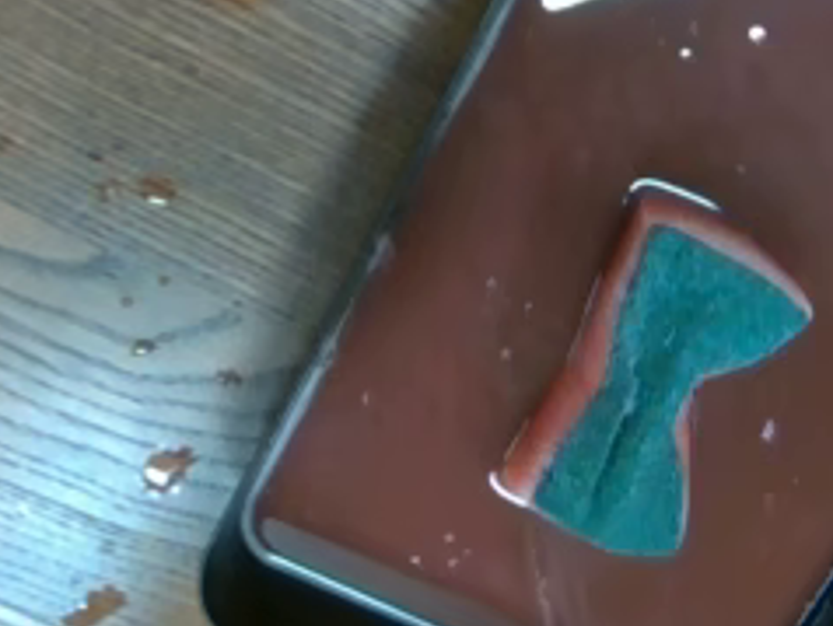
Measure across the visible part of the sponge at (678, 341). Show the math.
Real size: about 9.4 cm
Endpoints: (581, 537), (734, 231)
Size in the image = sqrt((734 - 581)^2 + (537 - 231)^2) = 342 px
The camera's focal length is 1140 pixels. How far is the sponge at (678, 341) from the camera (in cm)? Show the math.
Depth = focal length * real size / size in the image = 1140 * 9.4 / 342 = 31.3 cm
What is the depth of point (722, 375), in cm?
33.0
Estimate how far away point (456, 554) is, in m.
0.344
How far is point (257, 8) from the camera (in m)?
0.305
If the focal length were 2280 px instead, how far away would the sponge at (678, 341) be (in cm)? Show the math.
Depth = focal length * real size / size in the image = 2280 * 9.4 / 342 = 62.7 cm
